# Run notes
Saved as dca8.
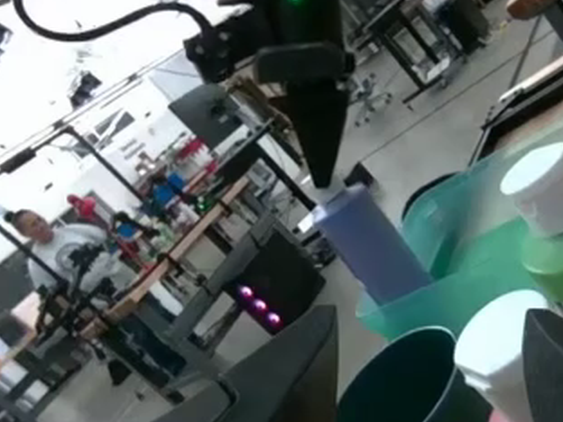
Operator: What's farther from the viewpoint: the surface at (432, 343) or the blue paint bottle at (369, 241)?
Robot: The blue paint bottle at (369, 241).
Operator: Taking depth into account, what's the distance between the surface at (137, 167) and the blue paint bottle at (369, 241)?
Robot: 379cm.
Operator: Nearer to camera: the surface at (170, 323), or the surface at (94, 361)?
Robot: The surface at (170, 323).
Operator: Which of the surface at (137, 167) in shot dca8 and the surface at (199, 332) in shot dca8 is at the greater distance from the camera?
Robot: The surface at (137, 167) in shot dca8.
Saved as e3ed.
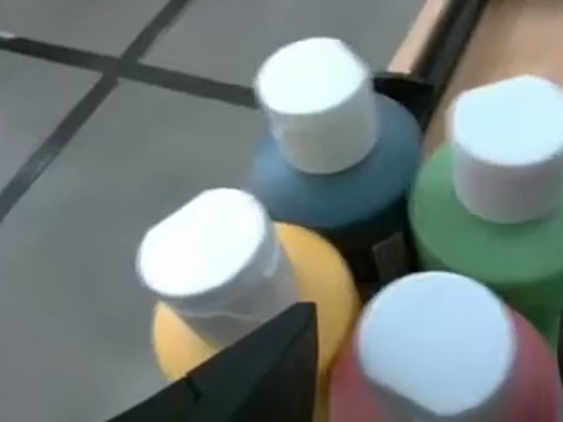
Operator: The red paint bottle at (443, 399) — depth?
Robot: 9cm.
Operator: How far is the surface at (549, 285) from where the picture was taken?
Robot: 13cm.
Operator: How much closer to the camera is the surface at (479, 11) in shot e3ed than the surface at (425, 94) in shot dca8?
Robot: 429cm.
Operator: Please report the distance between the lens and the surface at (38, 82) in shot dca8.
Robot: 430cm.
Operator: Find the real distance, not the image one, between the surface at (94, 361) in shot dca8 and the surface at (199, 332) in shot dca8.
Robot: 92cm.
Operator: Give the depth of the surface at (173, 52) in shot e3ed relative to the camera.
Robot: 176cm.
